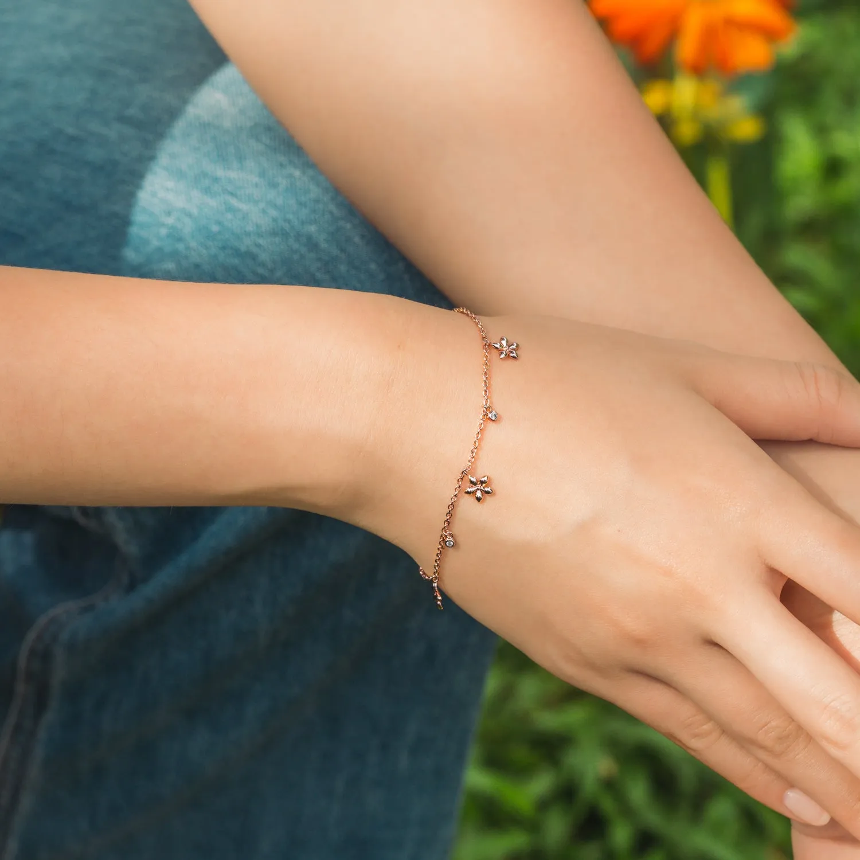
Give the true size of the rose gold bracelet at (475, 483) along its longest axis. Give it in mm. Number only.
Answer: 62
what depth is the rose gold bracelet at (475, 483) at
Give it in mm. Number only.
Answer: 313
